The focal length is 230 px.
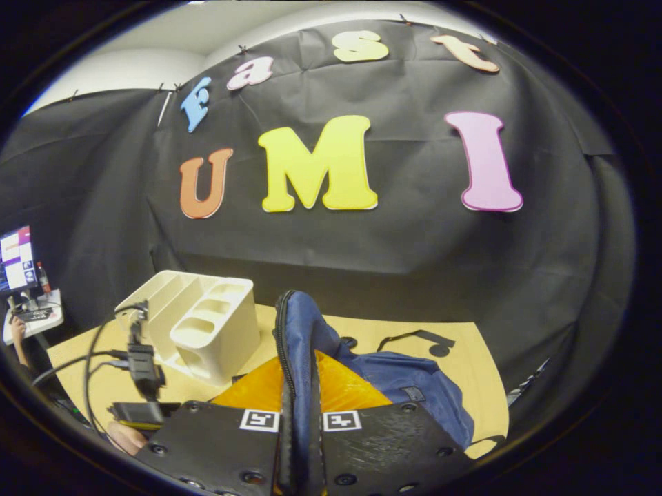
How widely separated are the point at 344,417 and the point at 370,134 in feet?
2.099

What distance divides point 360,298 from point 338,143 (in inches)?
19.35

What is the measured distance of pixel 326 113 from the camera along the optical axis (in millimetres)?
567

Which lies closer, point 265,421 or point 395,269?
point 265,421

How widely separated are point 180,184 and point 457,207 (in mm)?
969

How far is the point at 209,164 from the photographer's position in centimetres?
72.0

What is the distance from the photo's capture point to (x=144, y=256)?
0.799 m

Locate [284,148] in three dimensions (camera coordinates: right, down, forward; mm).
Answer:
(-130, -350, 627)

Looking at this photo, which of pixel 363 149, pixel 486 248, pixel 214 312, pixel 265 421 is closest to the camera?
pixel 265 421

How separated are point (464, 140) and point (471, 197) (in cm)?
16.7

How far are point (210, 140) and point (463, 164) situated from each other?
2.802 ft

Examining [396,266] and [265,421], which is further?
[396,266]

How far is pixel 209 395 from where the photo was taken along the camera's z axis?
29.8 cm

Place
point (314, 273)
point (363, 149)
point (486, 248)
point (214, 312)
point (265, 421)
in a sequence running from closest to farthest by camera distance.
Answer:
1. point (265, 421)
2. point (214, 312)
3. point (486, 248)
4. point (363, 149)
5. point (314, 273)

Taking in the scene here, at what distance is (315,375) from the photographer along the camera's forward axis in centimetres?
10.0

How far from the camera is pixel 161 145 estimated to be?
722 millimetres

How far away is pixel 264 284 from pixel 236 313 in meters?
0.327

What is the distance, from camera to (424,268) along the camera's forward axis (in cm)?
54.0

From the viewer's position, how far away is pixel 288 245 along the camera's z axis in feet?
2.169

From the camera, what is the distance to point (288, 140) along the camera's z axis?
619 mm

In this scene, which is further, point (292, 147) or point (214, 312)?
point (292, 147)

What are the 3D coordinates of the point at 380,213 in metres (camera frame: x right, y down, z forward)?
(0.126, -0.101, 0.561)

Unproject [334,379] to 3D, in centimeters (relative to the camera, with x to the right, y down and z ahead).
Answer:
(0.4, 7.4, 9.6)
